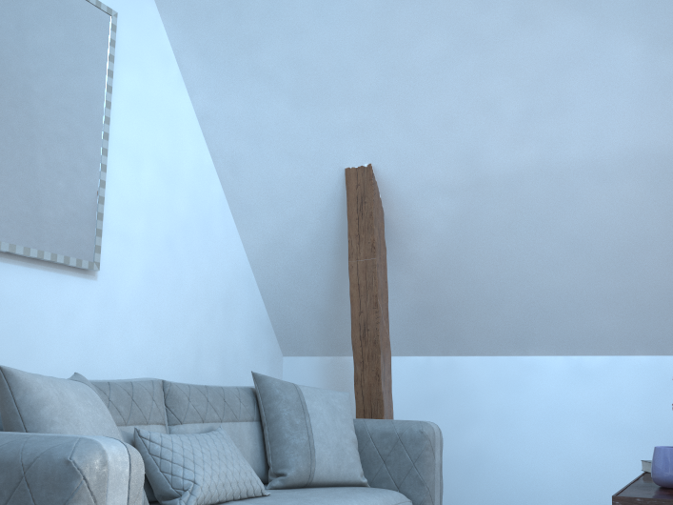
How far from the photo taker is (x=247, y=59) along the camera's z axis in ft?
13.7

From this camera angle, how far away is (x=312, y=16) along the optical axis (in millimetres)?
3943

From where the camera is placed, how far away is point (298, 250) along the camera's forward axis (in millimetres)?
4698

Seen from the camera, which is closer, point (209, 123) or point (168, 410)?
point (168, 410)

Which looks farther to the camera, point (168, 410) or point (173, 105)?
point (173, 105)

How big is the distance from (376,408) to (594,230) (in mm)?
1383

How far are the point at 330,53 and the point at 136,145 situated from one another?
39.8 inches

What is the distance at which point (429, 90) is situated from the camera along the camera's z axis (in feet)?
12.9

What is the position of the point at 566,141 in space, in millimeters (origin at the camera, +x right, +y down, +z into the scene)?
(1054, -507, 3834)

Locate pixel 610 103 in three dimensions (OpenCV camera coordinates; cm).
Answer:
(120, -65, 367)

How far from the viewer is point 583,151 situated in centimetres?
383

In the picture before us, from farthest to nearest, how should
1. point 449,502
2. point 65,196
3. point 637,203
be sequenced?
point 449,502 > point 637,203 > point 65,196

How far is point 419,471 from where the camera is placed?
12.0 ft

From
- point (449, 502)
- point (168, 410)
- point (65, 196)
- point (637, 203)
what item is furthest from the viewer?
point (449, 502)

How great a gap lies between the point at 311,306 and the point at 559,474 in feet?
5.38

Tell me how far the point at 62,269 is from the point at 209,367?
117 cm

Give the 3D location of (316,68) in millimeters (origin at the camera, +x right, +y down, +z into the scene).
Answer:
(-95, -887, 4076)

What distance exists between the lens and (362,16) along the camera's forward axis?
386 centimetres

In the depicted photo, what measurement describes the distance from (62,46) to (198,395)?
155 cm

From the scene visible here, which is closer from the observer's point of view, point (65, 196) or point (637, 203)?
point (65, 196)

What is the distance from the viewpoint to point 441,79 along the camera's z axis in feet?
12.7

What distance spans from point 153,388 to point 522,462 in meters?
2.27

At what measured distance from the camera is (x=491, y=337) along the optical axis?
4560mm
